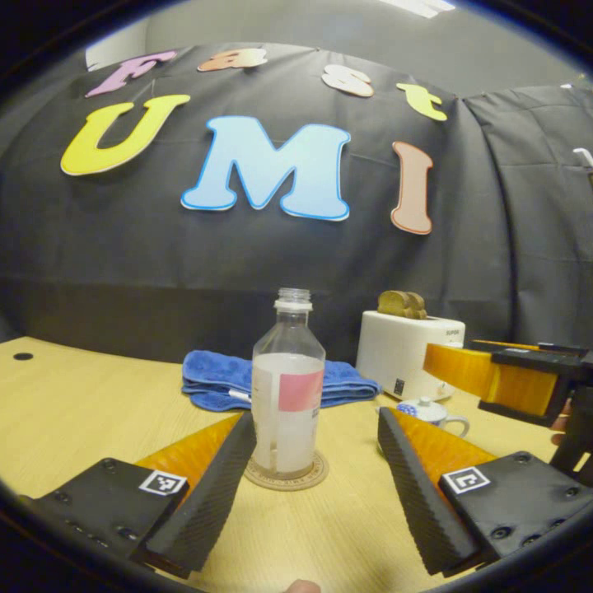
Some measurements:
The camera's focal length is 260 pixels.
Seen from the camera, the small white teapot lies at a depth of 24.3 centimetres.
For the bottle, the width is 5.6 centimetres.
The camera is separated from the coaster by 20.6 centimetres.
